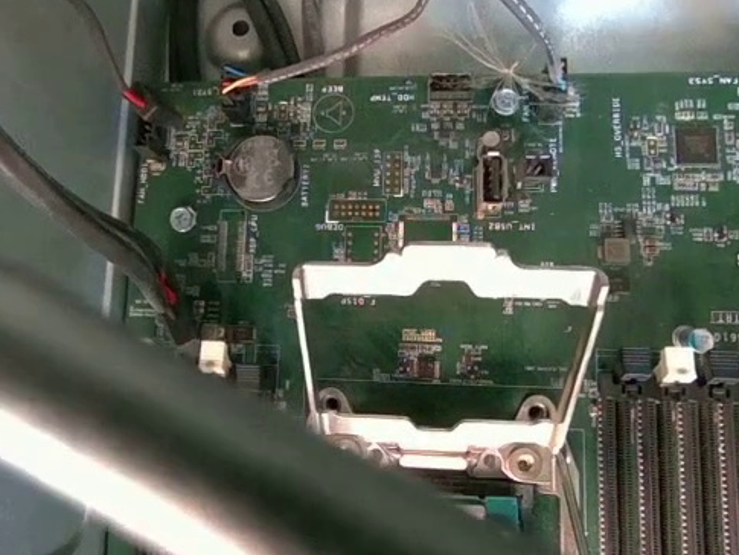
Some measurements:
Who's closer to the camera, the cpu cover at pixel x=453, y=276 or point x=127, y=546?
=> The cpu cover at pixel x=453, y=276.
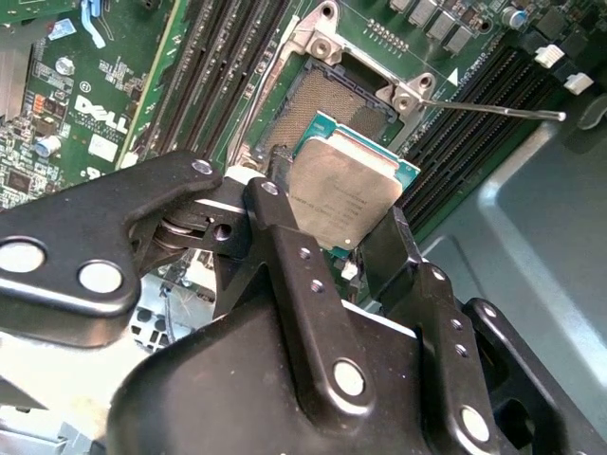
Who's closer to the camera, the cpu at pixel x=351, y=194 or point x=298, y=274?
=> Point x=298, y=274.
